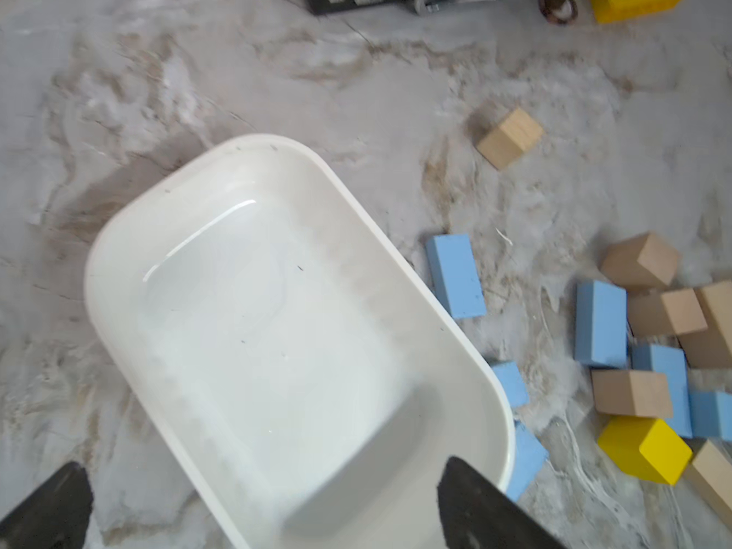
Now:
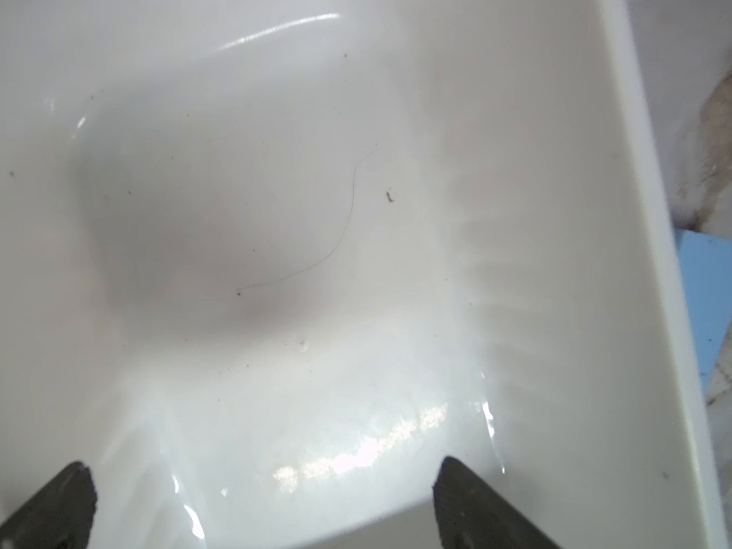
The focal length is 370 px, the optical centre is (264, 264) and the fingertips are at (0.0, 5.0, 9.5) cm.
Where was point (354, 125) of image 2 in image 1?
[274, 242]
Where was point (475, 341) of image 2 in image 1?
[370, 321]
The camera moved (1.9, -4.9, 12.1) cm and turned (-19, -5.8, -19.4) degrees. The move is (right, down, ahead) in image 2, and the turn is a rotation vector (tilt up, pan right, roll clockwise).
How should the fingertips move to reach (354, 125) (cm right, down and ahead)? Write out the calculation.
Same point in image 1: (274, 242)
Lens distortion: small, but non-square pixels can throw off triangulation
Depth by eye: about 13.9 cm
Right of the camera: about 3.4 cm
Down from the camera: about -4.9 cm
From the fingertips = (right, down, depth) - fingertips = (3.4, -4.9, 13.9) - (0.0, 5.0, 9.5) = (3.4, -9.9, 4.4) cm
Between the fingers? no
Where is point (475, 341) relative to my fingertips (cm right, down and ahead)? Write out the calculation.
Same point in image 1: (370, 321)
Lens distortion: small
Corrected for the turn = (370, 321) rotated by (19, 5.8, 19.4) degrees = (405, 239)
Disparity in y = 239 - 341 = -102 px
Pixels from centre = 239 - 264 = -25 px
Depth = (focal length * move down - pixels from centre * move ahead) / disparity = (370 * (-4.9) - (-25) * 12.1) / (-102) = (-1813 - (-302.5)) / (-102) = -1510.5 / (-102) = 14.8 cm
Right of the camera: about 8.5 cm
Down from the camera: about 2.9 cm
From the fingertips = (right, down, depth) - fingertips = (8.5, 2.9, 14.8) - (0.0, 5.0, 9.5) = (8.5, -2.1, 5.3) cm
Between the fingers? no
